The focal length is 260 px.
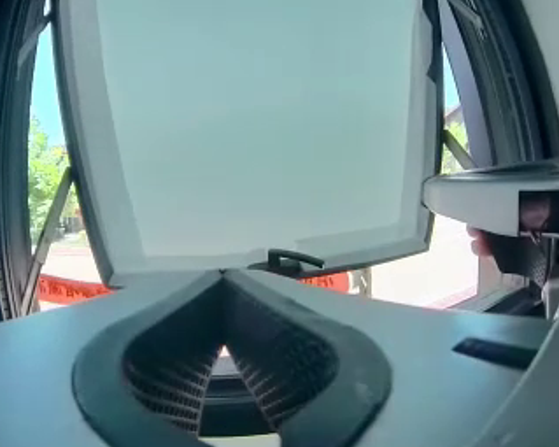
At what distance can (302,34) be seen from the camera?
418 millimetres

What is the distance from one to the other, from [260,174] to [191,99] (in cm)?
20.5

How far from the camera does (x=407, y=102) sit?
525 mm

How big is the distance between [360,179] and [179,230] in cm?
41.0

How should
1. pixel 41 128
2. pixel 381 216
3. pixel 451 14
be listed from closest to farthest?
pixel 41 128 → pixel 451 14 → pixel 381 216

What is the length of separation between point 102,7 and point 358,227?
732 mm

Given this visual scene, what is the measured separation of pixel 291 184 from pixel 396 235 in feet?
1.049

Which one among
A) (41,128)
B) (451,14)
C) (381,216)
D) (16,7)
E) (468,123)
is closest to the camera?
(16,7)

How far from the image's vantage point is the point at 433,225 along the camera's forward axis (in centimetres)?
64.5

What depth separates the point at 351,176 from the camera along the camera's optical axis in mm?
579

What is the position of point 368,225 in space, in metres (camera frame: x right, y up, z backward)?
(0.212, -0.010, -0.651)

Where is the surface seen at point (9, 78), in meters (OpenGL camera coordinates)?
(-0.390, 0.179, -0.220)

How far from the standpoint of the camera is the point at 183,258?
0.597 metres

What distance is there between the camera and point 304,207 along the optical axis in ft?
1.940

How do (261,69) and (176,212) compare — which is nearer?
(261,69)

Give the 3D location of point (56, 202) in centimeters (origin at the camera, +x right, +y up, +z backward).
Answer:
(-40.0, 1.0, -38.9)

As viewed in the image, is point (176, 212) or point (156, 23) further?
point (176, 212)

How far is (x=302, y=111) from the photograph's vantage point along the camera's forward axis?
1.606ft

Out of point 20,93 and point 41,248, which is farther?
point 41,248

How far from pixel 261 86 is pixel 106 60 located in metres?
0.314

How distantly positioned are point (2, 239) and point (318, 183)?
563 mm

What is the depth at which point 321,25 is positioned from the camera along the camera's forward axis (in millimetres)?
416

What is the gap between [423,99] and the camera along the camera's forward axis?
51.9 cm
